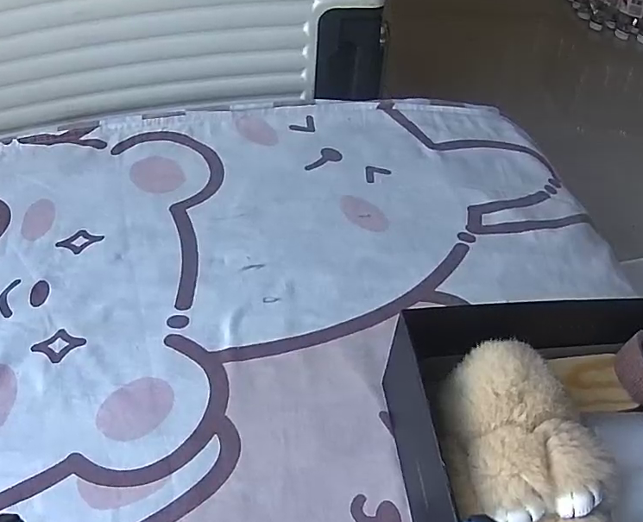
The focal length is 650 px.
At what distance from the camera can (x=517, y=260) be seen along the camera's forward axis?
0.489 metres

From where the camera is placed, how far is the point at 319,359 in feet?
1.340

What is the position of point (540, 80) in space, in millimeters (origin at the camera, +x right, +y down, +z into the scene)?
(403, -339, 1106)

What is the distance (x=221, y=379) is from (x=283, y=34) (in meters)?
0.337

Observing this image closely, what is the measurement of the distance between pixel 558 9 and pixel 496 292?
1.214m

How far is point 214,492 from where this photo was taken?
33.7 centimetres

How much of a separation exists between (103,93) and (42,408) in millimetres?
321

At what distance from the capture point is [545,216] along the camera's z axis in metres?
0.534

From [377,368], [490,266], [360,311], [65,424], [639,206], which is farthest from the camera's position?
[639,206]

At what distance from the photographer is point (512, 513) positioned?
10.76 inches

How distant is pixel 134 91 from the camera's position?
0.574 m

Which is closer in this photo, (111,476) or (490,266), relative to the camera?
(111,476)

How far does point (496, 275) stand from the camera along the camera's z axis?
475 millimetres

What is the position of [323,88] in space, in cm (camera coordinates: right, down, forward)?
(0.4, -17.2, 62.5)

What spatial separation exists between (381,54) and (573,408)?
43.2cm

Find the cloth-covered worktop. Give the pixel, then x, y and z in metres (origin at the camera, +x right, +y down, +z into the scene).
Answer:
(73, 346), at (-0.164, 0.054, 0.403)

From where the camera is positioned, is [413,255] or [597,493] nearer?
[597,493]

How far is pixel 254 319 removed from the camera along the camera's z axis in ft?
1.407
